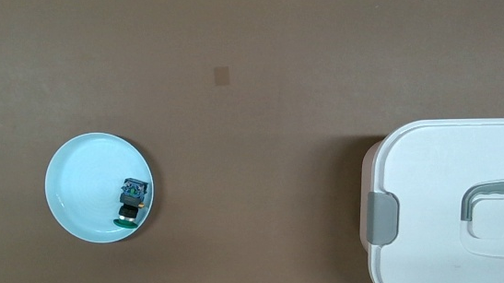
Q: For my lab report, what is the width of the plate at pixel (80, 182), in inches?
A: 7 in
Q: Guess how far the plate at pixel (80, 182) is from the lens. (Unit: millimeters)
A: 610 mm
